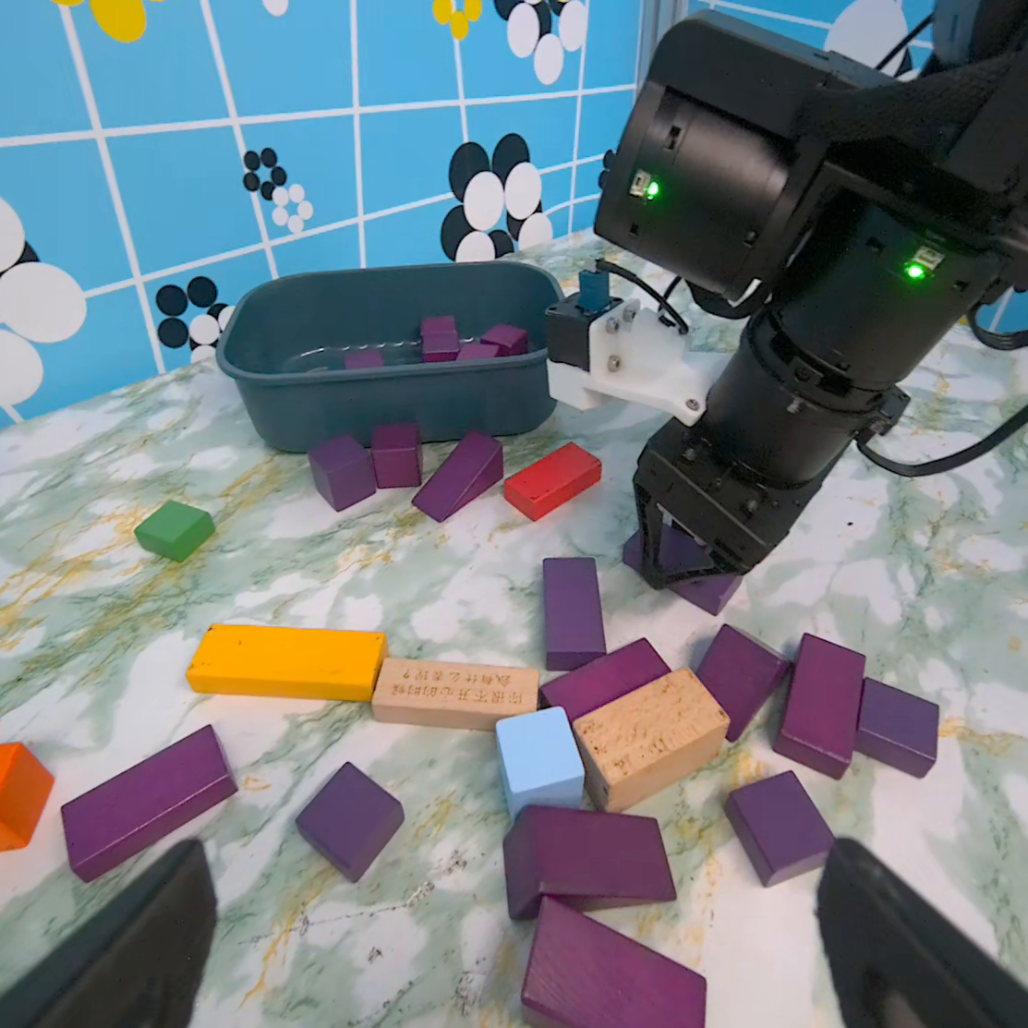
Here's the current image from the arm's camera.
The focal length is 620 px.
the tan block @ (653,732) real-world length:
6 centimeters
